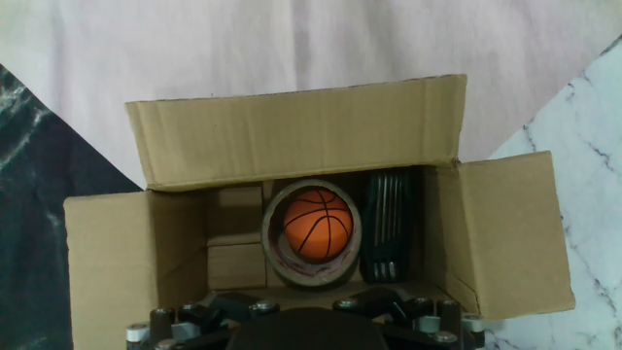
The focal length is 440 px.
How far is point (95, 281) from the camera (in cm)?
28.0
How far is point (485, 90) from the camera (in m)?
0.429
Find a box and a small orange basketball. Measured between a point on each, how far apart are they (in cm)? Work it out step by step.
Box: pixel (162, 242), depth ≈ 29.7 cm
Small orange basketball: pixel (318, 215), depth ≈ 36.5 cm
Difference in the image plane ≈ 10.6 cm
Depth difference = 36.5 - 29.7 = 6.8 cm
Total distance = √(difference in the image plane² + depth difference²) = √(10.6² + 6.8²) = 12.6 cm
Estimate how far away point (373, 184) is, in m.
0.365
